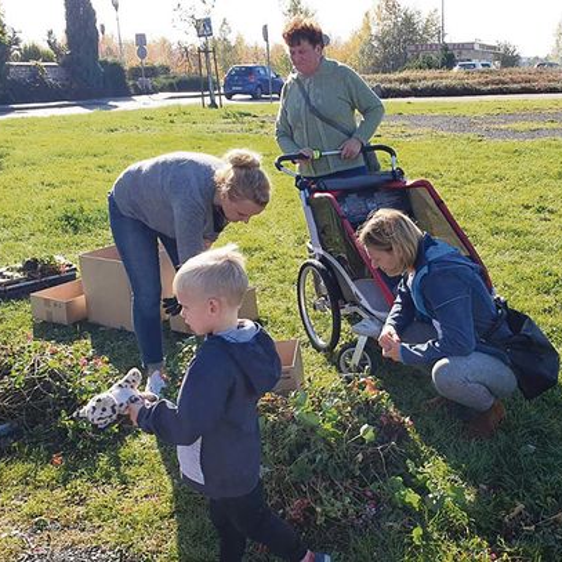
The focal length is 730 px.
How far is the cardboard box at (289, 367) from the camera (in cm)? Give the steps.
Edges: (286, 339), (286, 395)
Real size ≈ 30.2 cm
Size in pixels = 395 − 339 = 56 px
Depth = focal length × real size ÷ size in pixels = 730 × 30.2 ÷ 56 = 393.7 cm
